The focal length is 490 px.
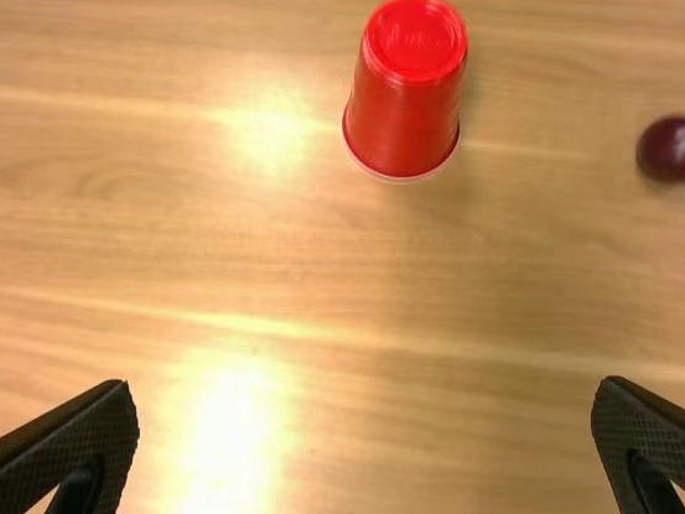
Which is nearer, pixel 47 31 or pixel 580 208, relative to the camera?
pixel 580 208

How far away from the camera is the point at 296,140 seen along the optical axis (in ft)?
1.277

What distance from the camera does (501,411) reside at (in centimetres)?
34.4

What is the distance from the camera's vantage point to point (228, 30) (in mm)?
411

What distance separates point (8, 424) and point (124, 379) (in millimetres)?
81

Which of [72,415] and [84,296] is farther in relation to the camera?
[84,296]

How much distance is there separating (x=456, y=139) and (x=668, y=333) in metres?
0.217

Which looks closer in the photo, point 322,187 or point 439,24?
point 439,24

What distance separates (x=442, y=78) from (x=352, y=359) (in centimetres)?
20.1

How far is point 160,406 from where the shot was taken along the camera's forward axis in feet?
1.153

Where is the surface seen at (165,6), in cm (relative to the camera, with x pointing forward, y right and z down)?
(41.7, -15.4, -21.7)

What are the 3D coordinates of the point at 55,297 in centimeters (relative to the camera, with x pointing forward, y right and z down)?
(36.9, -21.5, 3.0)

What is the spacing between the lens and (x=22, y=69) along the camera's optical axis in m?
0.408

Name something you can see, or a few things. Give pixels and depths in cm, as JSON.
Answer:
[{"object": "table", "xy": [270, 135], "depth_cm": 39.1}]

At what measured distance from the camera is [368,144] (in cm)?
35.4

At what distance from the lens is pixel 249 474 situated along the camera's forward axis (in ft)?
1.118

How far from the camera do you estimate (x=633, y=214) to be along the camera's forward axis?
1.213 ft

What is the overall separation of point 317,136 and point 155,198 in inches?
5.38
